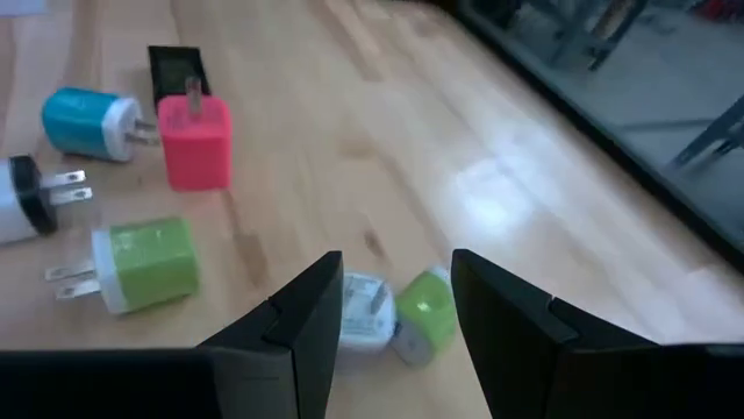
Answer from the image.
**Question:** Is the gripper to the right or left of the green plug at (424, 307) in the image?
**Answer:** Left.

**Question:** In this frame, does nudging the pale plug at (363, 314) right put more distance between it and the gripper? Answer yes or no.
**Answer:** No.

